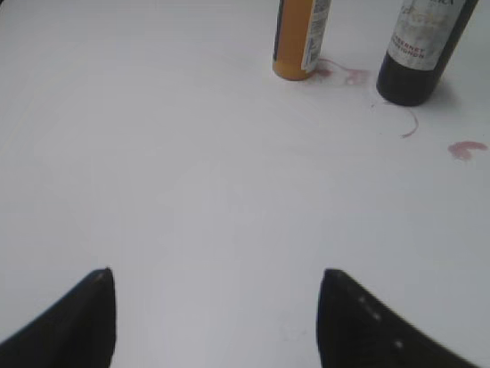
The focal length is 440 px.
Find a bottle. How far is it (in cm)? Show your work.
Location: (435, 12)
Endpoints: (396, 24), (452, 50)
Size in pixels = sqrt((452 - 396)^2 + (50 - 24)^2) = 62 px
Real size: about 5.7 cm
Depth = focal length * real size / size in pixels = 440 * 5.7 / 62 = 40.5 cm
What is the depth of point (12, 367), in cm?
7.2
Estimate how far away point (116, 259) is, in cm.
36.4
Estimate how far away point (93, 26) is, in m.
0.58
